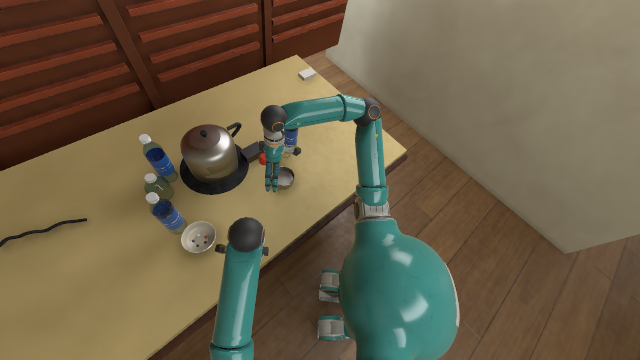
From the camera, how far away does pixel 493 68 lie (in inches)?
69.66

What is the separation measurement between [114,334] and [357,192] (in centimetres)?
90.6

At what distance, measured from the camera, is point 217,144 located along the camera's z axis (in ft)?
3.339

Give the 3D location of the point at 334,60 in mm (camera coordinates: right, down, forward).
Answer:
(161, -1324, 2851)

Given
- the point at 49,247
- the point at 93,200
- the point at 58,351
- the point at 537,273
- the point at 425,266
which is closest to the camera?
the point at 425,266

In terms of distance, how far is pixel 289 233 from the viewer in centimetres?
108.0

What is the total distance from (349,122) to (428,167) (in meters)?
1.202

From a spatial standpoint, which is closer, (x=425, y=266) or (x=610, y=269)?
(x=425, y=266)

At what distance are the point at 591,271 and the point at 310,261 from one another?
7.313 ft

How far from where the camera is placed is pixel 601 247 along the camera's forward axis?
215.9 cm

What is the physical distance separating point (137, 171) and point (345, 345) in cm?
144.7

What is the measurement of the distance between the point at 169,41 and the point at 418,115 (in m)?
2.021

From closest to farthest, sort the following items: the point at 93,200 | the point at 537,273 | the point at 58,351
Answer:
the point at 58,351, the point at 93,200, the point at 537,273

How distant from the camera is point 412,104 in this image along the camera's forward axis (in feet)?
7.877

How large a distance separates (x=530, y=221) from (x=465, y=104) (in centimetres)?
112.4

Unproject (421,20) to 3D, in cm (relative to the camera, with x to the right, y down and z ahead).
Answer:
(77.1, -121.1, 195.4)

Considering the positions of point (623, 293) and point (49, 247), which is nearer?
point (49, 247)

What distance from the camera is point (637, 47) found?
127.0 centimetres

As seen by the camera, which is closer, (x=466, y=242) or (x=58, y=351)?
(x=58, y=351)

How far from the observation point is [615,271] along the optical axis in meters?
2.062

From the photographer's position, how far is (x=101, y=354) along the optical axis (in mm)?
797

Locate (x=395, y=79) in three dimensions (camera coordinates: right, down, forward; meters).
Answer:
(0.703, -0.936, 2.396)

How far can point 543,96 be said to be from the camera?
164.6 centimetres
